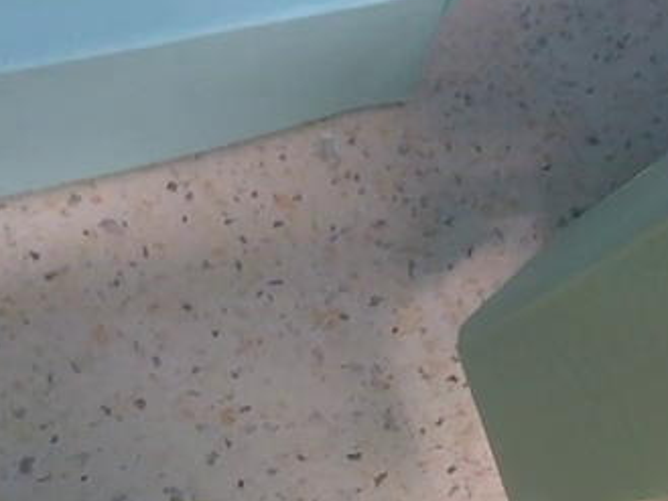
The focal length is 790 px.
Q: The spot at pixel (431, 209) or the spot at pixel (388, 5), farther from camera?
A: The spot at pixel (431, 209).
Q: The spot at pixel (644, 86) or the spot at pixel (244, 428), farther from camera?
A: The spot at pixel (644, 86).
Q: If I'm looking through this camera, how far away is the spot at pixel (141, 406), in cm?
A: About 17.0cm.
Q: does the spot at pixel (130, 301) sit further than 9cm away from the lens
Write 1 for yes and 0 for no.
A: 1
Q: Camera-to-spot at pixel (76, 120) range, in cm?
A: About 16.6cm.
